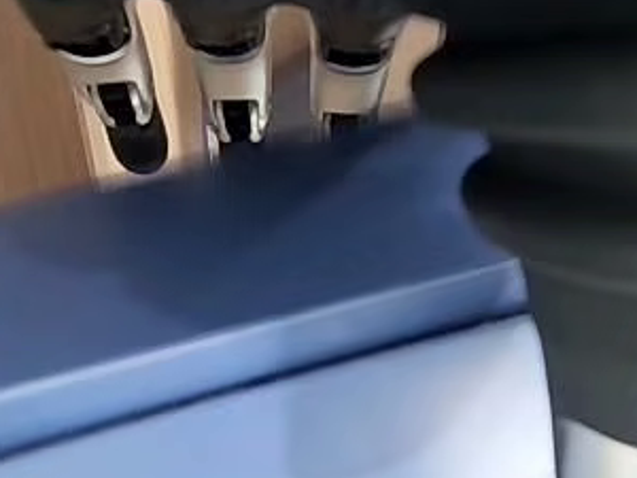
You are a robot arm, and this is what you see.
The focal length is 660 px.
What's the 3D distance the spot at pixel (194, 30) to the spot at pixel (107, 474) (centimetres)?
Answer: Estimated: 7.7 cm.
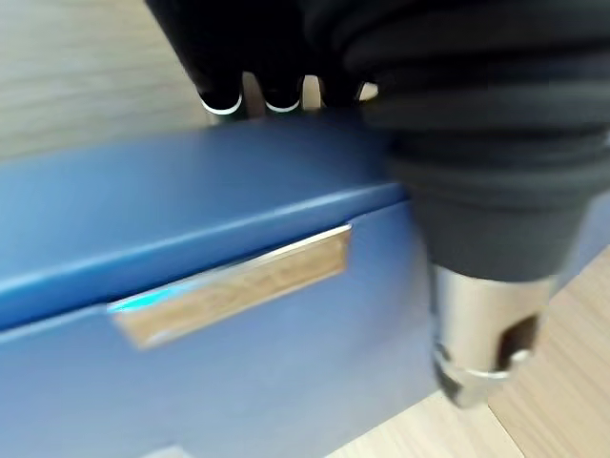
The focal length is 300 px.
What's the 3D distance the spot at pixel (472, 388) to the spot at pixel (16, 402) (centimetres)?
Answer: Estimated: 12.1 cm.
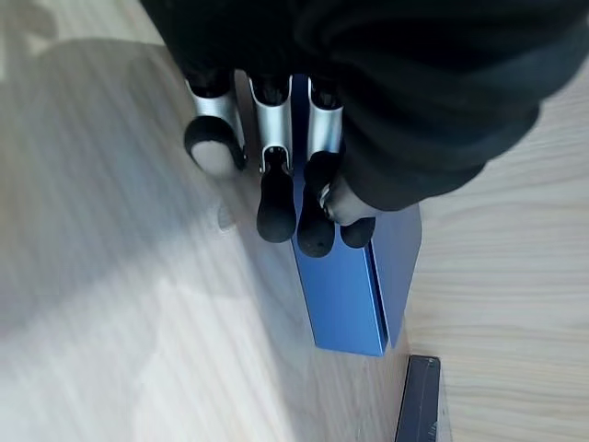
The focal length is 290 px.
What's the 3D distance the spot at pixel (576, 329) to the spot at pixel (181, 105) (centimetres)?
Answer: Estimated: 41.3 cm.
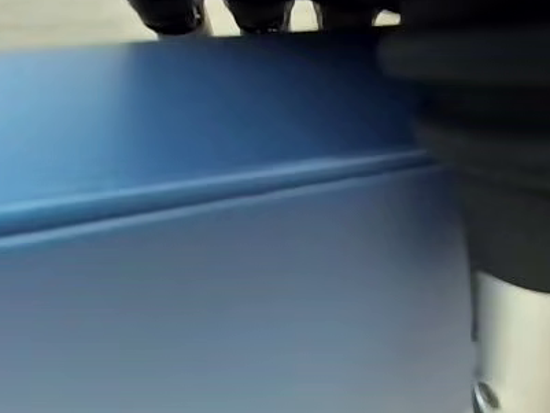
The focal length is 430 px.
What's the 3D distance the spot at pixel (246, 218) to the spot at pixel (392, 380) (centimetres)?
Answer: Estimated: 9.1 cm.
